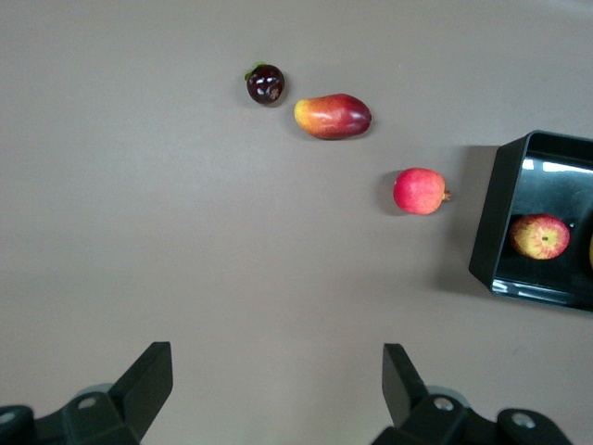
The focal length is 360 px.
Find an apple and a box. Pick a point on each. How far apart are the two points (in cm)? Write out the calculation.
Apple: pixel (540, 236), depth ≈ 54.1 cm
Box: pixel (488, 233), depth ≈ 56.5 cm
Offset across the image ≈ 6.7 cm
Depth offset = 56.5 − 54.1 = 2.4 cm
Straight-line distance = √(offset across the image² + depth offset²) = √(6.7² + 2.4²) = 7.1 cm
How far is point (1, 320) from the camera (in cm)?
68.5
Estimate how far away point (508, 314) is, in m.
0.626
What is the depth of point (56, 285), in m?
0.671
